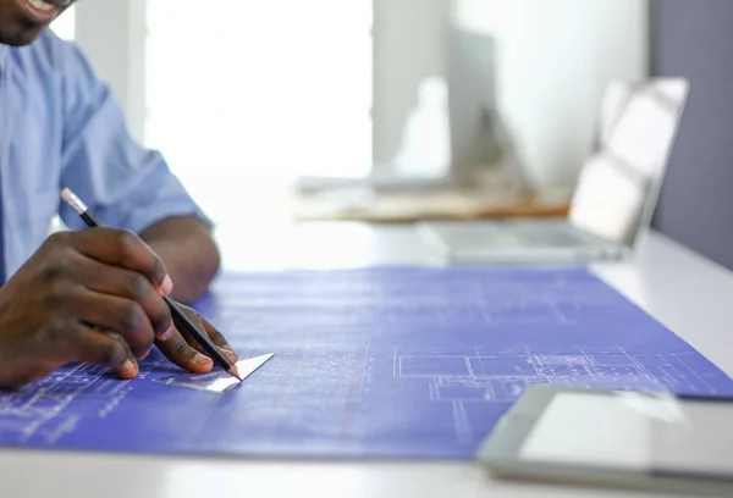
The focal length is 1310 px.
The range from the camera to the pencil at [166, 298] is 2.9 ft.
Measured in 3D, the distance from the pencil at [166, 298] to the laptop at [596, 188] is 2.9 ft.
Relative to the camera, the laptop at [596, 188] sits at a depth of 5.4 ft.
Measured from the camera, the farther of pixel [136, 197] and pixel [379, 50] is pixel [379, 50].
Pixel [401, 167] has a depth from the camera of 7.5 ft.
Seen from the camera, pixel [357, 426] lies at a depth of 2.6 ft.
